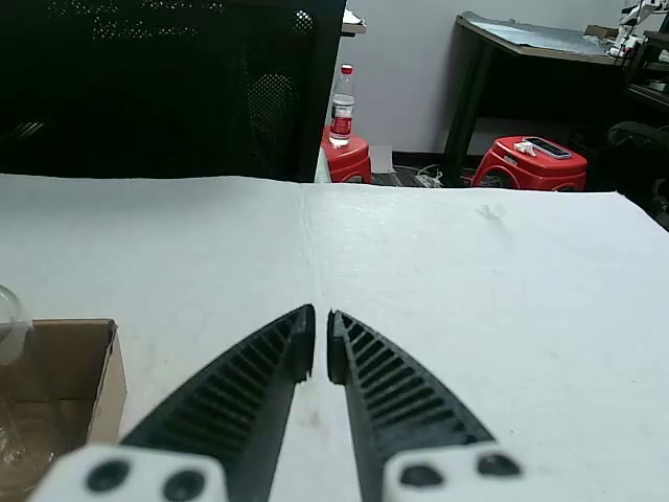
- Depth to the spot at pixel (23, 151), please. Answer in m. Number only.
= 0.502
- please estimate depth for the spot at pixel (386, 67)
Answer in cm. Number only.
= 202.0
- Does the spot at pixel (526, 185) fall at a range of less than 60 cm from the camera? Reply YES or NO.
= NO
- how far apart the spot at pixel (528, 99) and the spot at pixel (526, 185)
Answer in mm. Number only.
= 711
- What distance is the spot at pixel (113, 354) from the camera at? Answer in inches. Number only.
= 8.6
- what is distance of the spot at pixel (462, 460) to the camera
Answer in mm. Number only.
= 78
